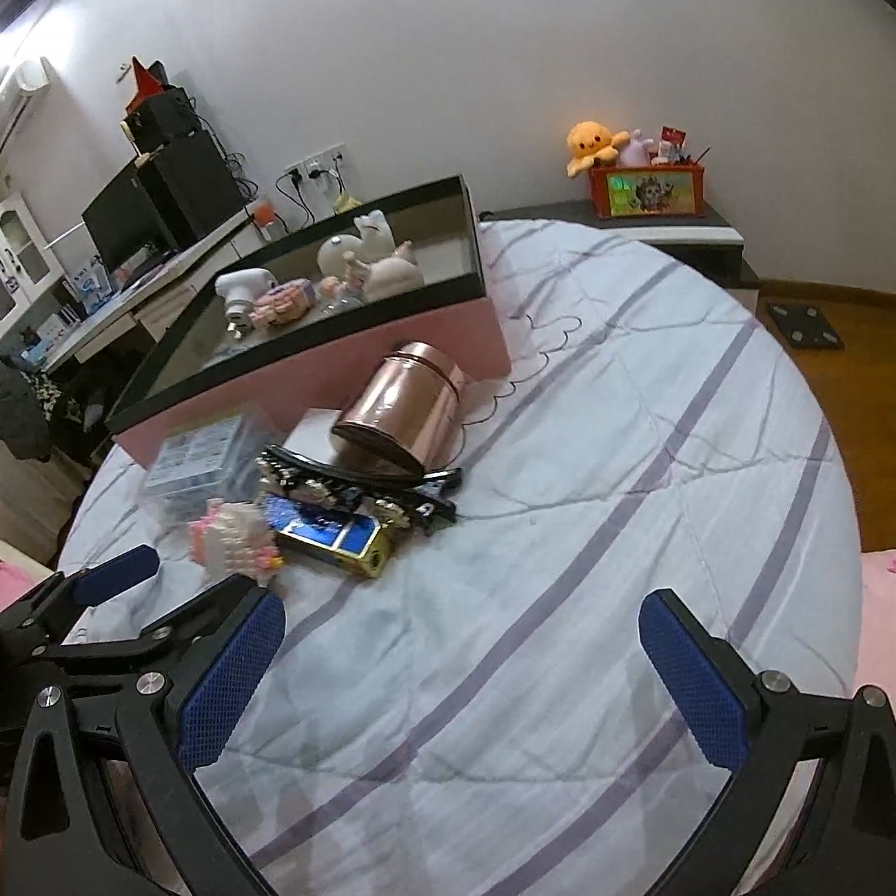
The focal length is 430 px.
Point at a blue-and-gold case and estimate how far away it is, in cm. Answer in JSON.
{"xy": [358, 542], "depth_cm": 16.1}
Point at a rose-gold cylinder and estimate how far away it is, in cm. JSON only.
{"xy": [404, 418], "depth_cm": 16.9}
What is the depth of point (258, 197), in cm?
118.0
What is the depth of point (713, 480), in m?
0.143
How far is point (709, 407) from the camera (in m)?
0.163
